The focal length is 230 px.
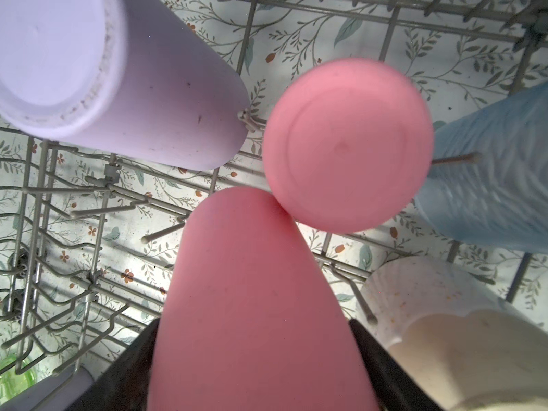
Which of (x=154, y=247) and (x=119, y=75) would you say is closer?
(x=119, y=75)

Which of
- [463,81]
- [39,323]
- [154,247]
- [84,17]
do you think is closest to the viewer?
[84,17]

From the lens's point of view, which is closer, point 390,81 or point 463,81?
point 390,81

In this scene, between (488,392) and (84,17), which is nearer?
(84,17)

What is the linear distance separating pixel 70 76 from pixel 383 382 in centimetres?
13.3

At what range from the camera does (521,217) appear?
0.105 m

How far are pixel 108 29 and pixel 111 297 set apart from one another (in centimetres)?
29.6

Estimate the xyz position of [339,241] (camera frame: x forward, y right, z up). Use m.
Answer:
(0.230, 0.062, -0.032)

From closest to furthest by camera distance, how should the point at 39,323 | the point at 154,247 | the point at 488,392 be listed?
the point at 488,392 → the point at 154,247 → the point at 39,323

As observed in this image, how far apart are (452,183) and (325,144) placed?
0.093 metres

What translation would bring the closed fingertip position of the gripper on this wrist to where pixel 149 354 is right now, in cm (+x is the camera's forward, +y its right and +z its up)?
(-1.5, -3.6, -0.1)

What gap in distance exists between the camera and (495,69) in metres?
0.204

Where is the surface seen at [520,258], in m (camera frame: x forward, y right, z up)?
(0.214, 0.208, -0.041)

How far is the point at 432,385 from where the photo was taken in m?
0.068

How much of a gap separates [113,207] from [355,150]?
0.866 feet

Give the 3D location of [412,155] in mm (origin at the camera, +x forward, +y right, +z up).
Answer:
(81, 46, 16)

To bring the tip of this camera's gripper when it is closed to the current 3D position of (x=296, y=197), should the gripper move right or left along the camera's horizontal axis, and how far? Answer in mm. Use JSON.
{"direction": "right", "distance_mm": 17}

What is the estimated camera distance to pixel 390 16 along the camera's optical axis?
209 mm

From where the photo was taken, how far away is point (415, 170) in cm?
8.2

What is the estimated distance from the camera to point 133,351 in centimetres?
7.3

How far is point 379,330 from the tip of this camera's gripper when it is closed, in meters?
0.083

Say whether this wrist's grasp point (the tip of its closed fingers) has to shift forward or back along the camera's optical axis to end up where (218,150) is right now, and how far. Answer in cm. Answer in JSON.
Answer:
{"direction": "forward", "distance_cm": 6.1}

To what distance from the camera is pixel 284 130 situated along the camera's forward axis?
0.284 ft

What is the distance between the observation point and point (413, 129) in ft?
0.263

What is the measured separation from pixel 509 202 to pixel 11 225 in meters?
0.483

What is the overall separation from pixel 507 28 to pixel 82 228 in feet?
1.509

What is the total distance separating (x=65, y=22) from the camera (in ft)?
0.207
